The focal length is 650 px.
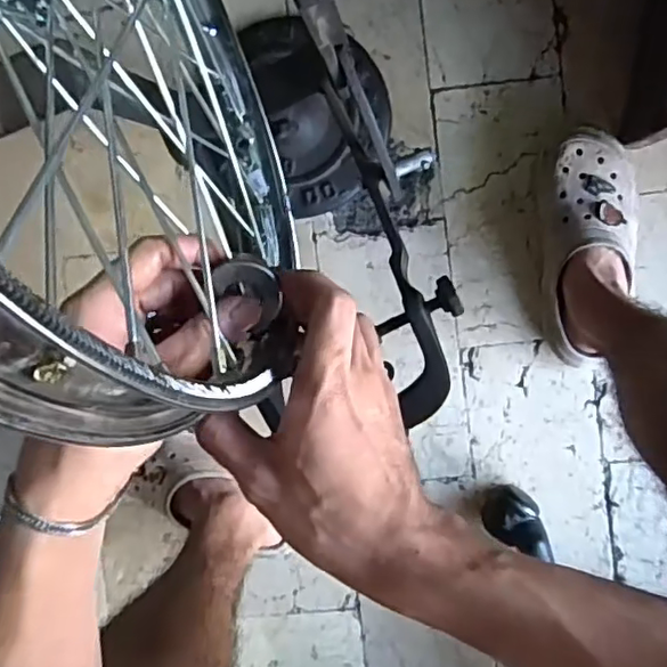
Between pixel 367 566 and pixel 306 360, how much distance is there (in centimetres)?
9.1

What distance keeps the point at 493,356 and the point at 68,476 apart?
0.541m

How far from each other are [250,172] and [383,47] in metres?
0.340

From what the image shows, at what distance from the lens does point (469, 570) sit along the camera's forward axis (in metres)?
0.277

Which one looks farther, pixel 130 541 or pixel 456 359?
pixel 130 541

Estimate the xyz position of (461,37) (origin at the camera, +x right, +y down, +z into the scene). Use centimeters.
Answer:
(14.5, -33.7, 69.2)

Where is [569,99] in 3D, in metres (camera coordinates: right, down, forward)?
(0.265, -0.262, 0.680)

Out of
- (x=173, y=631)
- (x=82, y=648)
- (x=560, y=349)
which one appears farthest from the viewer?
(x=560, y=349)

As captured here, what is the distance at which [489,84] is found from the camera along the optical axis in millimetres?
693

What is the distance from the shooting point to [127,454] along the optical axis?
315 millimetres

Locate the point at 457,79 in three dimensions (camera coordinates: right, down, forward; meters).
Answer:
(0.141, -0.289, 0.697)

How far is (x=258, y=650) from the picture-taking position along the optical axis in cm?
84.4

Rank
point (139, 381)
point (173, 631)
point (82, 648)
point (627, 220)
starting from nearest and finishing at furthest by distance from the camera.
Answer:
point (139, 381), point (82, 648), point (173, 631), point (627, 220)

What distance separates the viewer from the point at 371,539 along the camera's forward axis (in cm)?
28.8

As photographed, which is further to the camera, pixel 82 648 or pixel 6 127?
pixel 6 127

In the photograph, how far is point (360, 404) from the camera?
29.8cm

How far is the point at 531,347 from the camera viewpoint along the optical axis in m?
0.737

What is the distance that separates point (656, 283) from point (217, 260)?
54.8 cm

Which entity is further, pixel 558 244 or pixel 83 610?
pixel 558 244

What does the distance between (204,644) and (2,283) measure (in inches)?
16.58

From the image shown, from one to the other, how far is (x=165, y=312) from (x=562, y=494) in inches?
22.45

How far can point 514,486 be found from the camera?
75.2 centimetres

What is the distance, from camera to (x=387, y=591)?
0.290 m
